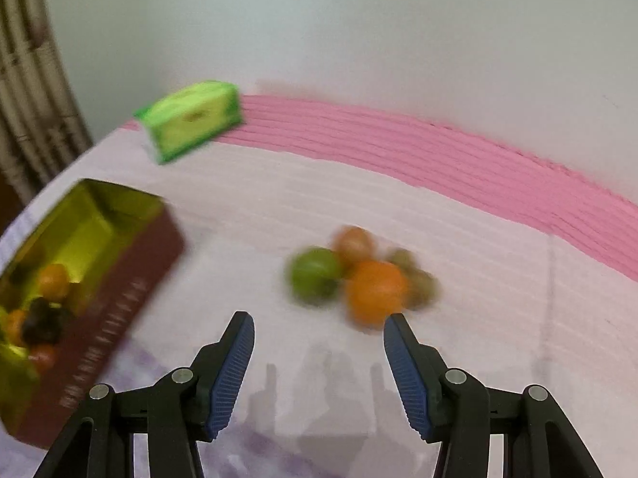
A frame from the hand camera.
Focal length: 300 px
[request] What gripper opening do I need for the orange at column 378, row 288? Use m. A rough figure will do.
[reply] 0.04 meters
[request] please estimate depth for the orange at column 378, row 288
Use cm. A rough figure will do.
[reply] 17 centimeters
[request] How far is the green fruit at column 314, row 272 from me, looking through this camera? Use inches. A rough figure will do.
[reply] 7 inches
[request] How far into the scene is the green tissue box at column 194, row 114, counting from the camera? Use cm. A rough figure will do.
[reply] 32 centimeters
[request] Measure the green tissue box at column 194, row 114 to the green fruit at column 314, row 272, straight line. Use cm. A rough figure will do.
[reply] 27 centimeters
